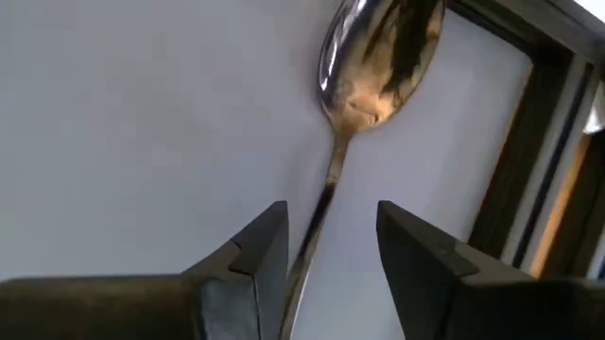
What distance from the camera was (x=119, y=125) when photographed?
0.12 m

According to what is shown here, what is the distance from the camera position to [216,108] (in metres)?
0.12

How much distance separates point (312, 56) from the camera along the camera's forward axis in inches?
5.26

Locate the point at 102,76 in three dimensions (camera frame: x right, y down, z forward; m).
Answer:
(-0.074, -0.035, 0.113)

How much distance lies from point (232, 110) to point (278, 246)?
6.6 centimetres

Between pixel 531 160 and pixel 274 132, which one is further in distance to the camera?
pixel 531 160

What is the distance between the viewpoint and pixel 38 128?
10.9 centimetres

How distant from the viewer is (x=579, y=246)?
17.1 centimetres

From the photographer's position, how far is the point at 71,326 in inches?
1.44

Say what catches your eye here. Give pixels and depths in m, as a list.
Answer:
- shiny silver spoon (379, 57): 0.137 m

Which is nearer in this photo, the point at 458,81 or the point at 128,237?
the point at 128,237

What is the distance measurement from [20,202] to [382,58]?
5.99 inches

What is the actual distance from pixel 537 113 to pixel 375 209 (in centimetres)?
10.4

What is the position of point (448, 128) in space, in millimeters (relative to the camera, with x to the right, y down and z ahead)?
(73, -21, 153)

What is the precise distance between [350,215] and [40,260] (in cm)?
12.2

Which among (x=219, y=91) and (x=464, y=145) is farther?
(x=464, y=145)

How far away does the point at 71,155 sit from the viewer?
0.368ft

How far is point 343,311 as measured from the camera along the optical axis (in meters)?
0.14
